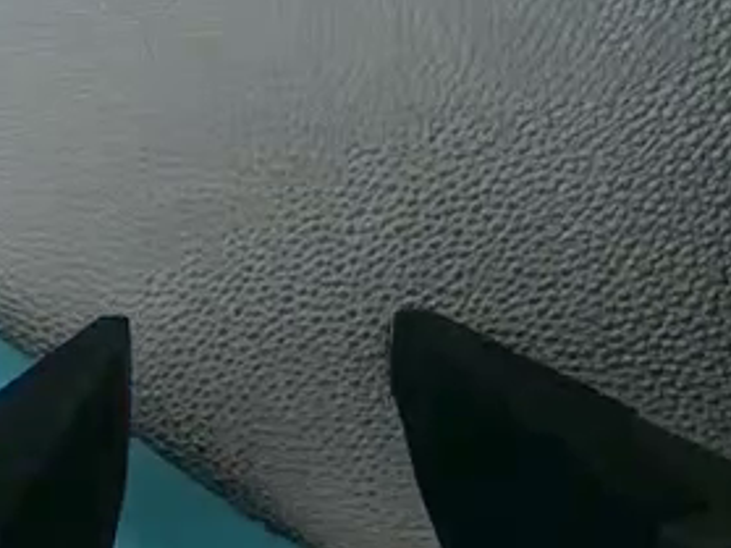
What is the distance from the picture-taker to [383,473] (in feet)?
0.393

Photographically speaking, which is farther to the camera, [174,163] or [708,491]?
[174,163]

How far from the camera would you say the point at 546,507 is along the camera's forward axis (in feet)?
0.248

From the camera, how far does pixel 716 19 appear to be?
112mm

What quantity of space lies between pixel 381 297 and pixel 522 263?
0.019 metres

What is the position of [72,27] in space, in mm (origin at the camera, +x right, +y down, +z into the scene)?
(-42, -35, 115)

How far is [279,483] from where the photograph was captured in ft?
0.395

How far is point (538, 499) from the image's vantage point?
7.7cm

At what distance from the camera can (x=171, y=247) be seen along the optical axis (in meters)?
0.117

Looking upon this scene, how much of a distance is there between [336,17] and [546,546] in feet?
0.230

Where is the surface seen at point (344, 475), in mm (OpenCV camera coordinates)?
(-4, 27, 120)

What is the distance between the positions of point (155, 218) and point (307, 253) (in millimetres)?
22

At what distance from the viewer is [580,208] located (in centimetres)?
11.5

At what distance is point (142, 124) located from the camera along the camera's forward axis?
11.6cm

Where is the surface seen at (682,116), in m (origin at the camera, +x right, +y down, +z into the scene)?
(0.038, -0.020, 0.113)

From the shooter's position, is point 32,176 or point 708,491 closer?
point 708,491

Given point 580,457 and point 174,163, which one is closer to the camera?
point 580,457

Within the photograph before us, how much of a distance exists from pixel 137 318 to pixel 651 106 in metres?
0.073

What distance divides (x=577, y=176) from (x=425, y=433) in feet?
0.129

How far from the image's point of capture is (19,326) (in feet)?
0.393

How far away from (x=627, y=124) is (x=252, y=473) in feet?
0.221
